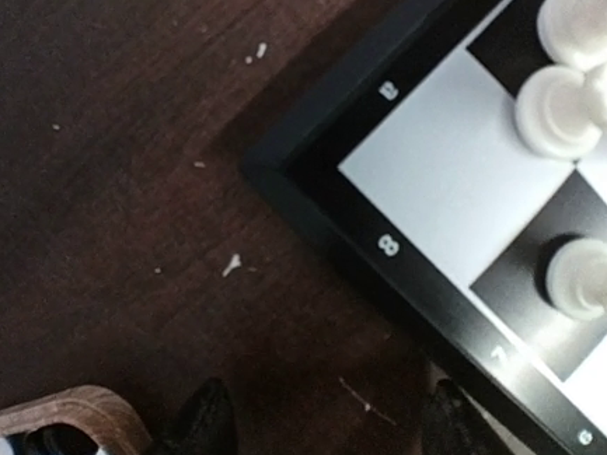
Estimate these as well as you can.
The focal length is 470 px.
How far does the hand have to reach forward to get level with the board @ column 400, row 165?
0.013 m

Is it a move to the right to line the TCP up with the board? (Y/N)
Y

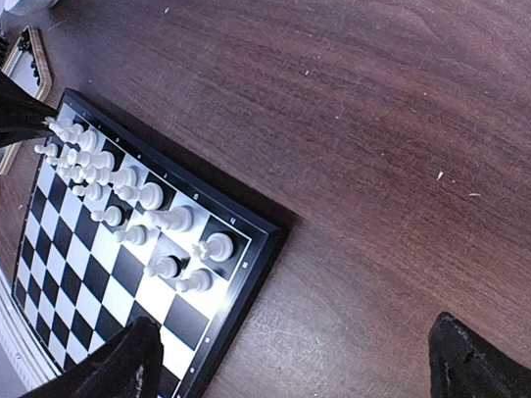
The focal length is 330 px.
How far does the hand have to reach forward to get level with the board @ column 81, row 287?
0.115 m

Is it a move to the right to line the TCP up with the board @ column 81, row 287? (Y/N)
N

